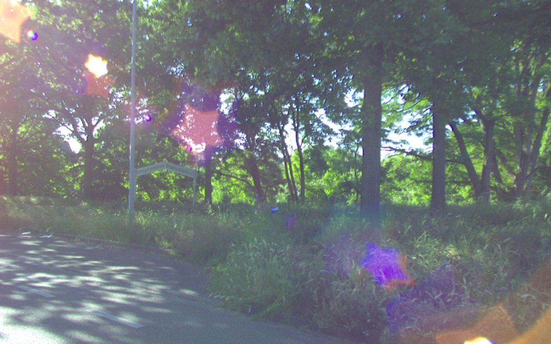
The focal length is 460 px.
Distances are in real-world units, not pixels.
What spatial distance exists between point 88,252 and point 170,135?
28.6 feet

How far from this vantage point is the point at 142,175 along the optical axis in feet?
82.3

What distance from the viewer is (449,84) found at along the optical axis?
8.07m

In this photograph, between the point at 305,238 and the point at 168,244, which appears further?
the point at 168,244

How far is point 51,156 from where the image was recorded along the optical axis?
33691 millimetres

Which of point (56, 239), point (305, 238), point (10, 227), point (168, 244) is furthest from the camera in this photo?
point (10, 227)

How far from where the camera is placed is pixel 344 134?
74.7 ft

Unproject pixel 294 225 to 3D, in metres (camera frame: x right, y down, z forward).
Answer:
(0.33, 0.92, 8.20)

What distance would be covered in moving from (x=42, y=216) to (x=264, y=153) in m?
10.7

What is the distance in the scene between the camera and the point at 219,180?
103 feet

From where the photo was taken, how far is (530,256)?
5984 millimetres

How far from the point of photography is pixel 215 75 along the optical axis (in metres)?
5.75

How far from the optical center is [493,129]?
22702 millimetres

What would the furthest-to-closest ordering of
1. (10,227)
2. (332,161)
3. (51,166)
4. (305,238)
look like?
(51,166) → (332,161) → (10,227) → (305,238)

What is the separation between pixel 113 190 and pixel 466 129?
21622 mm

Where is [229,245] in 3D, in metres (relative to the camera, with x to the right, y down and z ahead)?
(-0.88, 1.35, 8.49)

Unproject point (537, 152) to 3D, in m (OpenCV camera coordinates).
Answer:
(15.03, -1.09, 27.96)

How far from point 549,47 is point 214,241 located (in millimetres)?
6094

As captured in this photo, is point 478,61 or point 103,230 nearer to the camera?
point 478,61

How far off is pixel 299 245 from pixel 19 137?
110 feet

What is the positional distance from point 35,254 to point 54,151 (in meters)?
27.4

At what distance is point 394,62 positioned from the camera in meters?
5.95

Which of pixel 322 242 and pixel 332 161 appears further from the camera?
pixel 332 161
